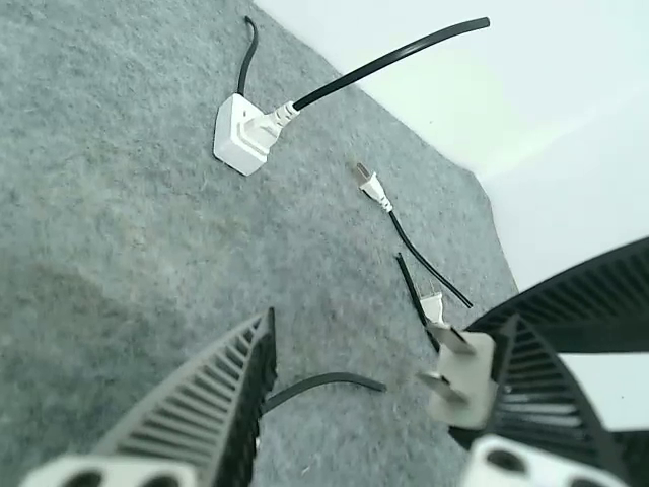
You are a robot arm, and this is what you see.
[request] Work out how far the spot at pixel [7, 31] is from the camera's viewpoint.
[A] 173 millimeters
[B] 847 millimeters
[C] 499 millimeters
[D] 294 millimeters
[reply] A
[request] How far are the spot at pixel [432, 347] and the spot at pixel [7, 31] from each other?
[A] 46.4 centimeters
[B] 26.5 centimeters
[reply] B
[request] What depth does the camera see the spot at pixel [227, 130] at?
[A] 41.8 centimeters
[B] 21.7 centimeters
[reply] B
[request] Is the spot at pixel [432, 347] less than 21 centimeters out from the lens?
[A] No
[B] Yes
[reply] A
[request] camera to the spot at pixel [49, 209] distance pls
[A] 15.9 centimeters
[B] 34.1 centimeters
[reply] A
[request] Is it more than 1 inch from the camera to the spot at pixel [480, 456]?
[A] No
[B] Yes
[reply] B
